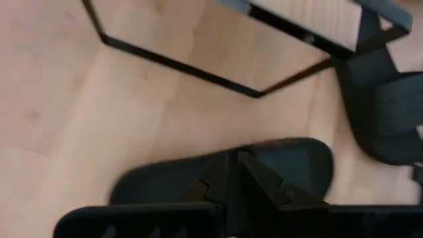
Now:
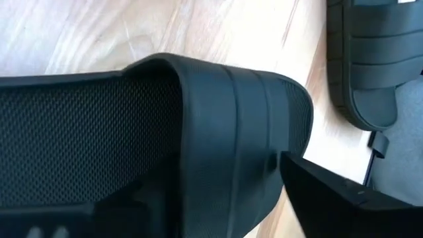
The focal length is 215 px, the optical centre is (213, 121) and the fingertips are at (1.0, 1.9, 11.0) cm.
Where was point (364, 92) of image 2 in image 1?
[384, 138]
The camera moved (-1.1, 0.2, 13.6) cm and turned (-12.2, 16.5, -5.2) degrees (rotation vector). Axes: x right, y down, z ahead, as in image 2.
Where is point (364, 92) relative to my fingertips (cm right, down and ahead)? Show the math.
In image 1: (384, 138)
Lens distortion: small
Corrected for the turn = (384, 138) rotated by (12.2, -16.5, 5.2) degrees = (300, 103)
Parallax in x = 300 - 364 = -64 px
Pixels from centre = 300 - 213 = 87 px
Depth = (focal length * move right - pixels from centre * move ahead) / parallax = (215 * (-1.1) - 87 * 13.6) / (-64) = (-236.5 - 1183.2) / (-64) = -1419.7 / (-64) = 22.2 cm
Right of the camera ≈ 15.9 cm
Down from the camera ≈ -3.0 cm
From the fingertips = (right, down, depth) - fingertips = (15.9, -3.0, 22.2) - (1.0, 1.9, 11.0) = (14.9, -4.9, 11.2) cm
If I closed now, would that point be between the fingertips? no
